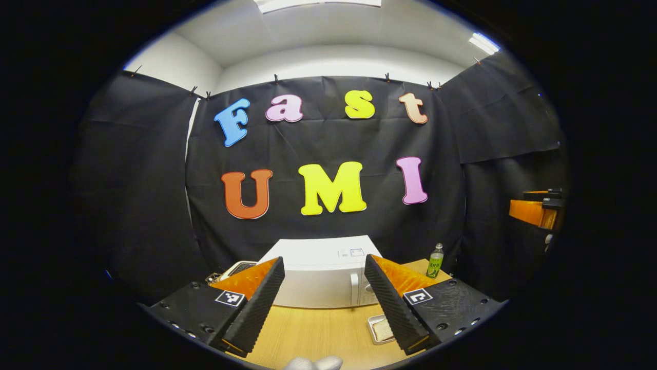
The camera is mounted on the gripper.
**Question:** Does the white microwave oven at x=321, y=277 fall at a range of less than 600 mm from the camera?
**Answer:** yes

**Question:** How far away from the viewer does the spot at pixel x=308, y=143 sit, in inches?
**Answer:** Approximately 32.6 in.

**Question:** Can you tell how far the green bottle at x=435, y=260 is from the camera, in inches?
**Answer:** Looks like 18.3 in.

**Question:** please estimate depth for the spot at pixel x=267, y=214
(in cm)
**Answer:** Looks like 78.6 cm.

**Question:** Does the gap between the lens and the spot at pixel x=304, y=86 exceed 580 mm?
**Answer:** yes

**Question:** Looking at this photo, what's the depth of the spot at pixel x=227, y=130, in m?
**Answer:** Close to 0.781 m.

